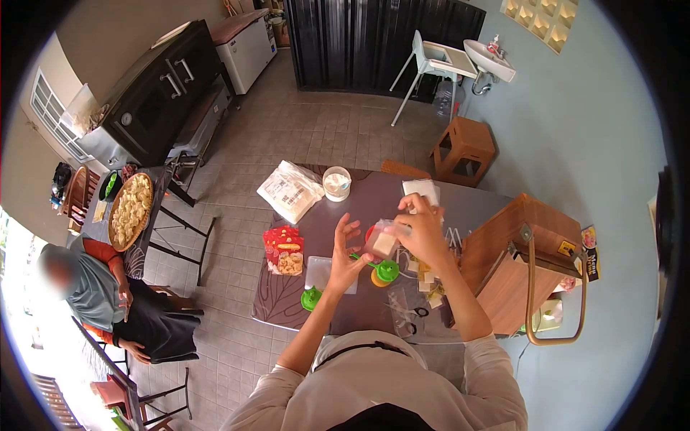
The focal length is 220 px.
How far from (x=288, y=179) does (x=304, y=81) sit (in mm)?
1815

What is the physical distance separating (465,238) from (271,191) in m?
0.72

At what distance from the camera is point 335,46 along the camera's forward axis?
1571mm

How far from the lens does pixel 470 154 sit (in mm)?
1218

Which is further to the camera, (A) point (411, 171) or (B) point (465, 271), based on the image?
(A) point (411, 171)

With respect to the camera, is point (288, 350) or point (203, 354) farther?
point (203, 354)

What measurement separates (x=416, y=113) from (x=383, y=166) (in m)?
1.09

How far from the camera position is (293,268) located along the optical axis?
69.2cm

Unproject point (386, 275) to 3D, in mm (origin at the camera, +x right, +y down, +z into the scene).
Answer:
(133, 141, 568)

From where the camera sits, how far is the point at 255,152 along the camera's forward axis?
1797 millimetres

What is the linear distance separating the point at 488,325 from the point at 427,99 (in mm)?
2043

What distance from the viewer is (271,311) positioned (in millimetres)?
640

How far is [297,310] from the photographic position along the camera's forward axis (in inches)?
25.25

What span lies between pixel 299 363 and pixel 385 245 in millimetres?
278

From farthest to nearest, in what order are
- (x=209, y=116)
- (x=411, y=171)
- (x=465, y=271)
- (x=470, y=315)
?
(x=209, y=116) > (x=411, y=171) > (x=465, y=271) > (x=470, y=315)

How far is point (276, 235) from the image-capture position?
73.2cm

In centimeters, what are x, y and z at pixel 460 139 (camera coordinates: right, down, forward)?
(77.8, -52.0, 115.5)

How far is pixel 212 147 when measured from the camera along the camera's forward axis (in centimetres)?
175.3

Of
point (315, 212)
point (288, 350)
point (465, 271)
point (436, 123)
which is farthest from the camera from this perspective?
point (436, 123)

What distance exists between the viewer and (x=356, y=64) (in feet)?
5.80

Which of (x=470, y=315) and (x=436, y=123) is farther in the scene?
(x=436, y=123)

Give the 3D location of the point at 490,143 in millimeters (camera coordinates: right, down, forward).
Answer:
(1025, -522, 1136)

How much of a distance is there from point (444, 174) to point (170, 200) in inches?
90.44
